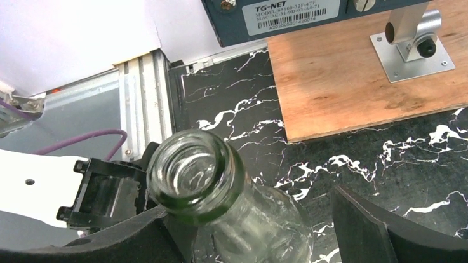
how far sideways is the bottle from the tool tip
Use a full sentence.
The lateral shift required before the jaws line up with the bottle is 1.7 cm to the left.
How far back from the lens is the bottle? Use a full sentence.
The bottle has a depth from the camera of 8.2 cm.
